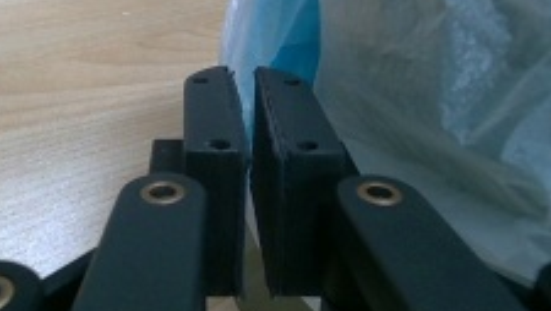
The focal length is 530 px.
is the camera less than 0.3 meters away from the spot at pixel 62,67 yes
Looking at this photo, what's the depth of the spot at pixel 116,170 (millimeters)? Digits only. 201
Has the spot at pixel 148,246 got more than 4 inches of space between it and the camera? no
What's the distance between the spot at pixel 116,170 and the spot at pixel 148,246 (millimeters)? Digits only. 143
